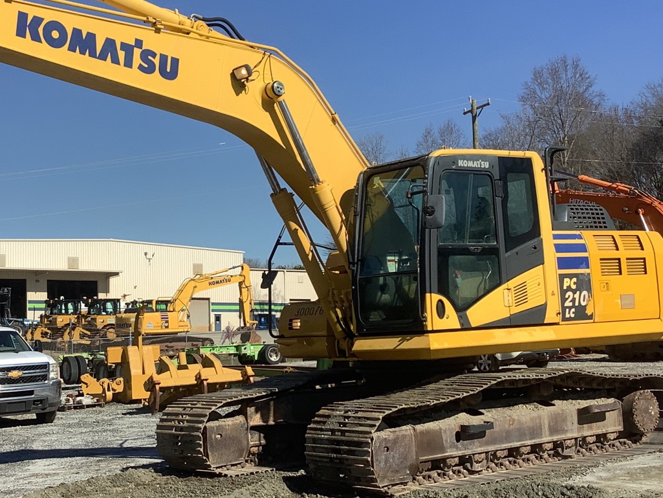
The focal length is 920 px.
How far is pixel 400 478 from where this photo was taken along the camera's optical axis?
8.21m

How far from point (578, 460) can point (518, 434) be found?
0.97m

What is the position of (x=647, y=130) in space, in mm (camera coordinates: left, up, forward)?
(-18260, 6925, 56254)

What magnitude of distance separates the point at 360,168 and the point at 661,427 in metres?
4.92

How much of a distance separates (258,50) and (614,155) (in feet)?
160

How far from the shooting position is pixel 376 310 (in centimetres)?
879

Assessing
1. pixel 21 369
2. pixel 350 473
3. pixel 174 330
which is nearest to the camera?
pixel 350 473

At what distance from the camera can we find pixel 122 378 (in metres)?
13.8

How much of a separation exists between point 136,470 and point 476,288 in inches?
160

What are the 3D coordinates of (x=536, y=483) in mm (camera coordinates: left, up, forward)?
(-1788, -2067, 8406)

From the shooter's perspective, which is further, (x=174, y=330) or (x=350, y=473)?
(x=174, y=330)

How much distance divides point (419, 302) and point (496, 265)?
913 mm

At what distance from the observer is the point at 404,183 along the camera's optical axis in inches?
345

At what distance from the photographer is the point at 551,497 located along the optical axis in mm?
7937

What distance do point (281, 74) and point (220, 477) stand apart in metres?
4.02

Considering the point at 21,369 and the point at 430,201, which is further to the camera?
the point at 21,369

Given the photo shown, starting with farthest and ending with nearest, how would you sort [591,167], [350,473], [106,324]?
1. [591,167]
2. [106,324]
3. [350,473]

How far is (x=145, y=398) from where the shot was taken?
1383 centimetres

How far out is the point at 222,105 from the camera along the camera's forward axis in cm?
879

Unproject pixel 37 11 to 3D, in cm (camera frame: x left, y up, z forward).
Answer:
(250, 203, 761)

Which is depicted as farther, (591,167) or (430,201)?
(591,167)

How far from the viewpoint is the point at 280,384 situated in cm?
959

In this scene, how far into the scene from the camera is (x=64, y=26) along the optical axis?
25.5 feet
